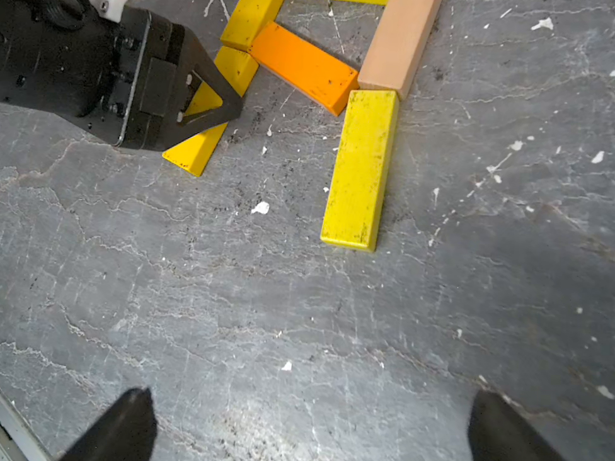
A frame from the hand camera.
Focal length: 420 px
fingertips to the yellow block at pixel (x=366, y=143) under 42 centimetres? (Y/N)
Y
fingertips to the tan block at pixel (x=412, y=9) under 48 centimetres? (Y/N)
Y
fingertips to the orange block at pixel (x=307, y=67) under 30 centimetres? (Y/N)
Y
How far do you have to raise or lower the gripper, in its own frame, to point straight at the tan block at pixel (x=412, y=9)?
up 5.2 centimetres
